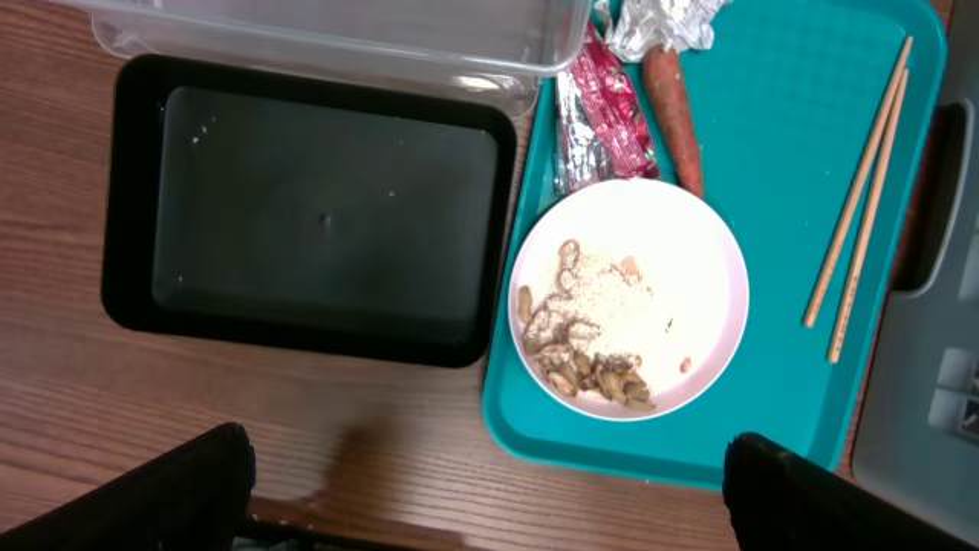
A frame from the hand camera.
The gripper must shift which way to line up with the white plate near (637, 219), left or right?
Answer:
right
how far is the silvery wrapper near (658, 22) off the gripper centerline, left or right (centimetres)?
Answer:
11.8 cm right
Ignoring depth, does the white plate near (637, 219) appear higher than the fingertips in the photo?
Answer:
yes
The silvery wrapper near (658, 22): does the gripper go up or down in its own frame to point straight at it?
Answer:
up
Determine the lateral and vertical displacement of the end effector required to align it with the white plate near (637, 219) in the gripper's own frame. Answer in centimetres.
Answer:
11.3 cm right, then 5.7 cm down
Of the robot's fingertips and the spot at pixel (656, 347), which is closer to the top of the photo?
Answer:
the spot at pixel (656, 347)
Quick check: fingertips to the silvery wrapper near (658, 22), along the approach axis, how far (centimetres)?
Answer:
32.0 cm
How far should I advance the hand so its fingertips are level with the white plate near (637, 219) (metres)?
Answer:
0.293 m
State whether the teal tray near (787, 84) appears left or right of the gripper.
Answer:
right
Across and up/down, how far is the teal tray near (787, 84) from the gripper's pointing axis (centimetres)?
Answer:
23.4 cm right, then 3.7 cm up
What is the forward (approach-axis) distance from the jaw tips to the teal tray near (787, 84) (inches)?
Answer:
13.6 in
